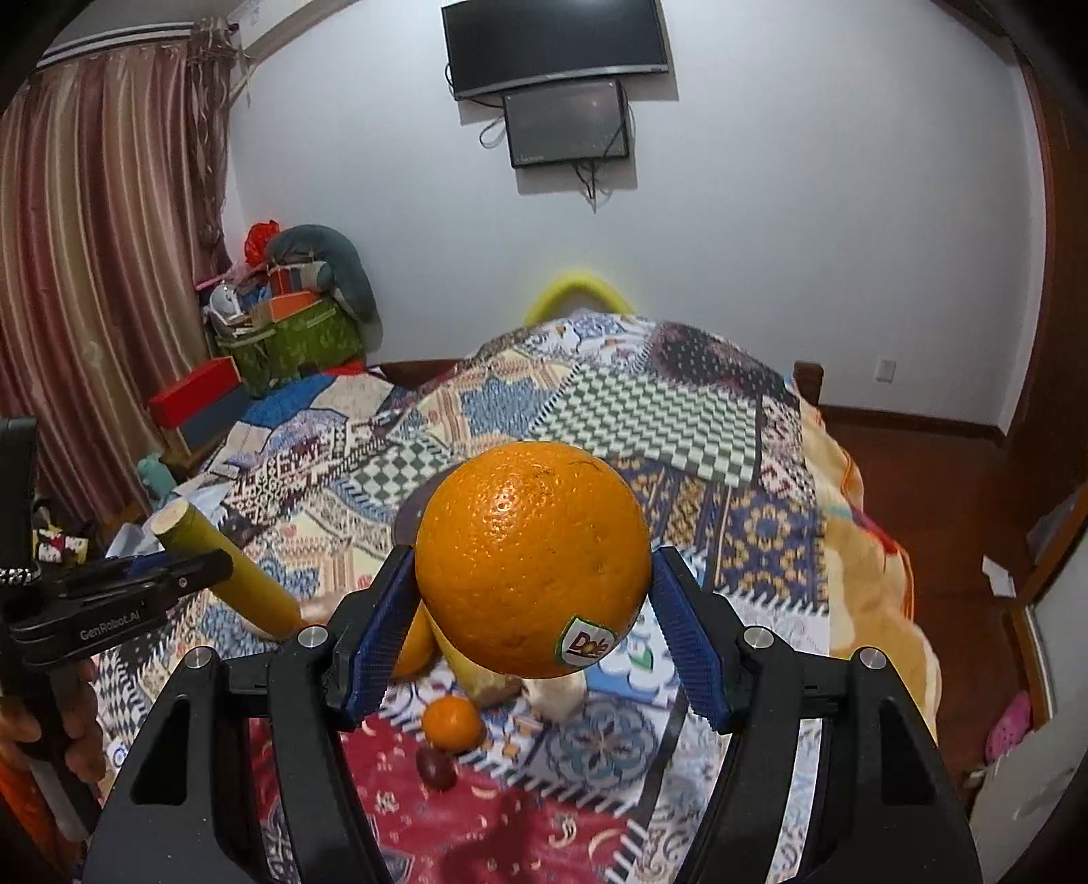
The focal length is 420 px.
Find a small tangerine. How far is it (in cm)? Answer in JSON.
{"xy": [451, 723], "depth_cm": 18.6}
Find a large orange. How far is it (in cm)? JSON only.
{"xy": [532, 557], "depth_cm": 9.0}
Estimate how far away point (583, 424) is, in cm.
50.1
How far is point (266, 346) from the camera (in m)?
1.38
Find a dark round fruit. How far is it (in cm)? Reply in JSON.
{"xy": [435, 767], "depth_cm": 17.1}
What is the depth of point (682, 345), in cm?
62.2
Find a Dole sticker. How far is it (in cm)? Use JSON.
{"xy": [584, 643], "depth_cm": 9.1}
